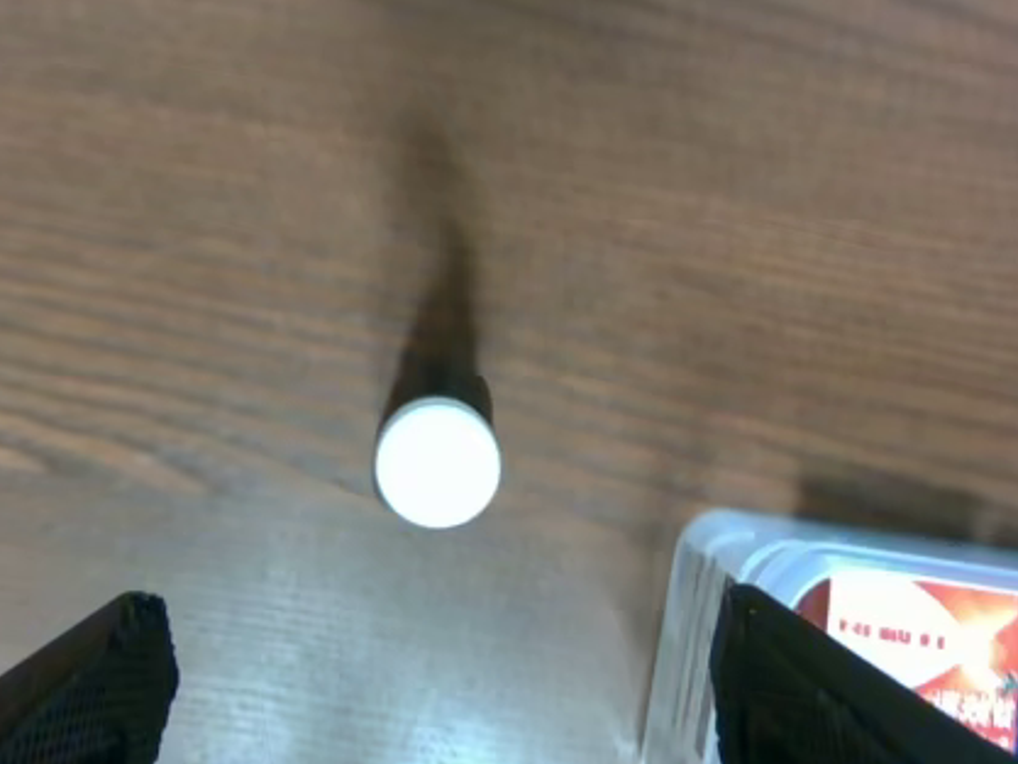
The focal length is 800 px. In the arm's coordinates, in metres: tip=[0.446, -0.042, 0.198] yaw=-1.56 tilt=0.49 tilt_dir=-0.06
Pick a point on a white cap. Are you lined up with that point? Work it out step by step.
White cap: at (435, 452)
Going straight down, the gripper lands at: (404, 504)
Offset right in the picture ≈ 0.007 m
Offset up in the picture ≈ 0.012 m
Picture right, in the arm's axes = (cos(yaw), sin(yaw)) = (cos(-1.56), sin(-1.56)) = (0.011, -1.000)
Picture up, in the arm's axes = (-sin(yaw), cos(yaw)) = (1.000, 0.011)
Move = offset right * picture right + offset up * picture up = 0.007 * (0.011, -1.000) + 0.012 * (1.000, 0.011) = (0.012, -0.007) m
Target = tip + move = (0.446, -0.042) + (0.012, -0.007) = (0.458, -0.049) m
Distance to move = sqrt(0.012^2 + (-0.007)^2) = 0.014 m
Lined up (within 0.02 m)? 0.014 < 0.02, so yes
